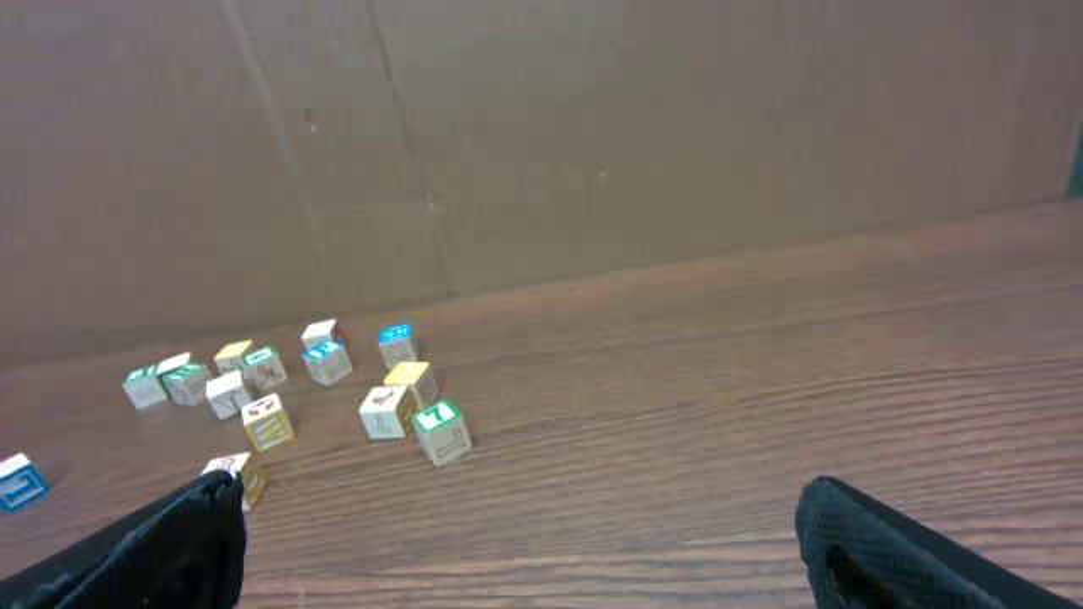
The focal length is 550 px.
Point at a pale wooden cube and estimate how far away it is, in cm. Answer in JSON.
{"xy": [390, 406], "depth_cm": 41.5}
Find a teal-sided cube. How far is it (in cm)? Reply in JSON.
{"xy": [437, 422], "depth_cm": 38.3}
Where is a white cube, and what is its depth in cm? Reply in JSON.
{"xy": [227, 391], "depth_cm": 49.5}
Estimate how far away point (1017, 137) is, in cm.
54.2
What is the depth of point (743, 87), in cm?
53.6
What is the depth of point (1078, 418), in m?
0.315
